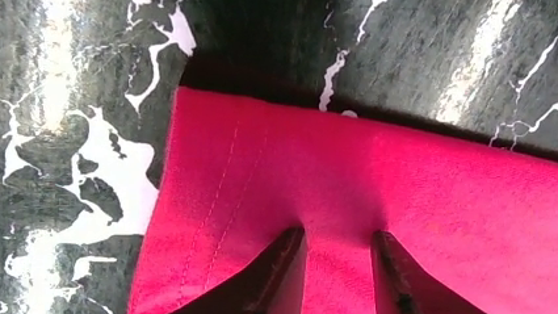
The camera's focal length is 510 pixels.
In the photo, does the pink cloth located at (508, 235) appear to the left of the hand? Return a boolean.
false
